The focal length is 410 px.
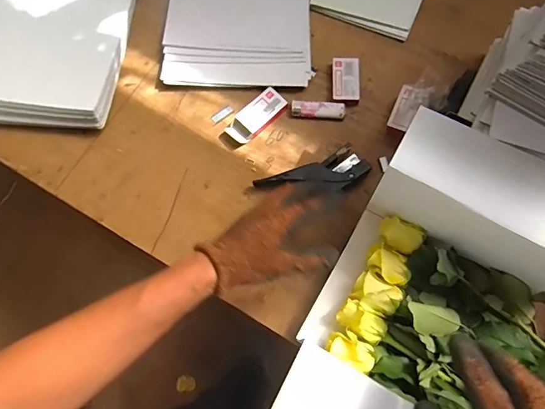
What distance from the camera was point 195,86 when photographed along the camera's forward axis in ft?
1.980

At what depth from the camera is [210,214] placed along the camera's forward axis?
21.82 inches

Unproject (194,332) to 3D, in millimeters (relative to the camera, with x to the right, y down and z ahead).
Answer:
(-260, 423, 1375)

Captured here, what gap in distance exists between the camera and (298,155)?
0.570 meters

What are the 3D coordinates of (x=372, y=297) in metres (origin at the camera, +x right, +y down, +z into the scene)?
(0.109, 0.100, 0.440)

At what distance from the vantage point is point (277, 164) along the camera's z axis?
56.6 cm

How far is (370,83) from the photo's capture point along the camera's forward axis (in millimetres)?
596

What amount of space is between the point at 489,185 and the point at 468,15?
1.239 feet

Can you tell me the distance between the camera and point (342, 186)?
527 mm

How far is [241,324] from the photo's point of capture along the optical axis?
135.7cm

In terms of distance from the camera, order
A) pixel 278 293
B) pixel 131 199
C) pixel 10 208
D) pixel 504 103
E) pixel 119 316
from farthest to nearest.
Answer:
pixel 10 208 > pixel 131 199 > pixel 278 293 > pixel 504 103 > pixel 119 316

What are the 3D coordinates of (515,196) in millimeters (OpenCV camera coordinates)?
(232, -8, 382)

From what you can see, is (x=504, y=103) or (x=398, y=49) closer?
(x=504, y=103)

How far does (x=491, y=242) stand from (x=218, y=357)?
1.084m

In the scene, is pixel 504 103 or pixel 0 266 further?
pixel 0 266

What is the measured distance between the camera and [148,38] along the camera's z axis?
62.5cm

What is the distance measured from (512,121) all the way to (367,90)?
0.722 feet

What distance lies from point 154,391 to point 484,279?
3.879 feet

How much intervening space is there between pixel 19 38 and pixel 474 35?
0.685 metres

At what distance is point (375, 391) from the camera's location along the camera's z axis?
1.062 ft

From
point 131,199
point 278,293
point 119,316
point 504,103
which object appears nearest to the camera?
point 119,316

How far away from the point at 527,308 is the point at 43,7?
0.773 metres
